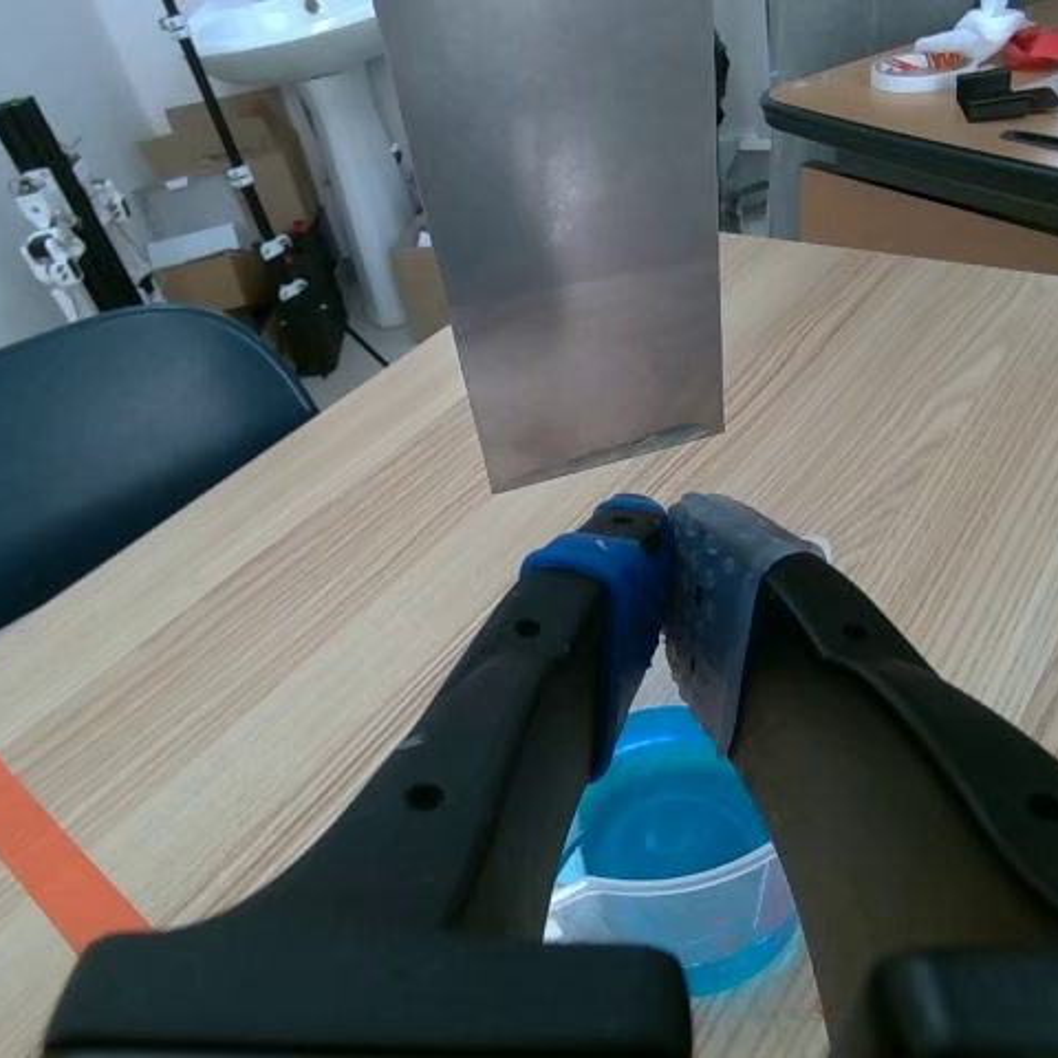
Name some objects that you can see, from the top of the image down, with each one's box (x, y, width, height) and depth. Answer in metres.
white pedestal sink: [190, 0, 222, 326]; 1.904 m
metal sheet: [377, 0, 346, 492]; 0.105 m
white tape roll: [871, 53, 108, 40]; 0.742 m
cardboard box: [165, 88, 155, 132]; 2.165 m
cardboard box: [139, 117, 178, 114]; 2.207 m
cardboard box: [392, 218, 58, 124]; 2.170 m
cardboard box: [154, 251, 119, 60]; 1.998 m
black plastic part: [46, 571, 644, 487]; 0.058 m
blue plastic cup: [549, 705, 249, 289]; 0.231 m

